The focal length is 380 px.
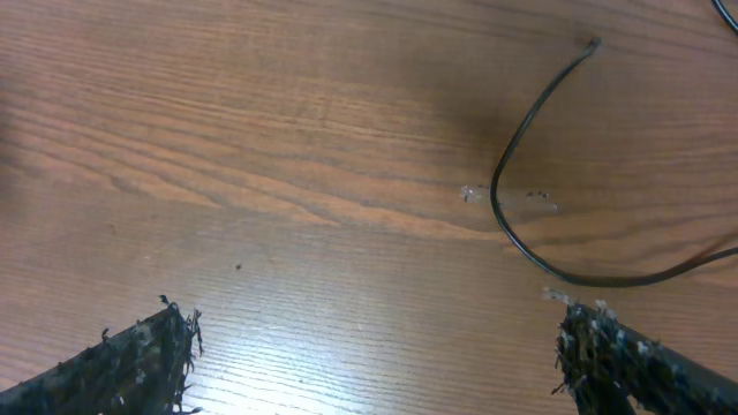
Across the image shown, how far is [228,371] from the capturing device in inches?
12.13

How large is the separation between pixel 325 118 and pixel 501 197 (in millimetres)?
168

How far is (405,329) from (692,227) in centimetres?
25.6

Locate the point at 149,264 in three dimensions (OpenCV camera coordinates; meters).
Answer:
(-0.187, 0.051, 0.321)

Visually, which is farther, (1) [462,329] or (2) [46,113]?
(2) [46,113]

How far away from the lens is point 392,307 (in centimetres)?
31.1

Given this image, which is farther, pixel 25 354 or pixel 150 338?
pixel 25 354

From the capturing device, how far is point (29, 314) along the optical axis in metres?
0.32

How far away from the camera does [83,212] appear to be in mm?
329

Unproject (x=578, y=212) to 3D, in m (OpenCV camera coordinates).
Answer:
(0.181, 0.006, 0.316)

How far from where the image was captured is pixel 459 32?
34.0cm

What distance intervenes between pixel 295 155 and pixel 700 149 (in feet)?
1.15

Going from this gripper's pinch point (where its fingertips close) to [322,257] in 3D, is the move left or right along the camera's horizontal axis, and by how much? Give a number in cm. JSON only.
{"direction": "left", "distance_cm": 3.6}

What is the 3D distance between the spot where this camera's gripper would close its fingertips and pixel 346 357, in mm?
231

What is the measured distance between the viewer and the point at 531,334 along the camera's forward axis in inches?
11.99

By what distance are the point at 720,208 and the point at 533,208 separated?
0.16m

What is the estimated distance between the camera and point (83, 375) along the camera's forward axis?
2.47 inches

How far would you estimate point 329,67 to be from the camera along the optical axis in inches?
13.36

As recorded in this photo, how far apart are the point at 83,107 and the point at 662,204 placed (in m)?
0.52

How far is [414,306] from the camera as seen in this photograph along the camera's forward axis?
310 millimetres

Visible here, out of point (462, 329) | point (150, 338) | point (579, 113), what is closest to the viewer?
point (150, 338)

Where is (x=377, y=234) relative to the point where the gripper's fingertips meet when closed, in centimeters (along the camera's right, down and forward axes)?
(1.1, -1.0, 22.4)

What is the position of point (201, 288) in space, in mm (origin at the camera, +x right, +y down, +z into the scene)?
(-140, 71, 317)

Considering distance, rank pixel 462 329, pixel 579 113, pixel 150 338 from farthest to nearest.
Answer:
pixel 579 113 > pixel 462 329 > pixel 150 338

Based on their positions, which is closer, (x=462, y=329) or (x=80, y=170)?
(x=462, y=329)

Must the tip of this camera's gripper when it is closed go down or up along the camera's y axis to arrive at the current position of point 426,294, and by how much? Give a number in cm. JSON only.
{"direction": "down", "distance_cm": 3.9}

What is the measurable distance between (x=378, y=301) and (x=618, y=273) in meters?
0.20
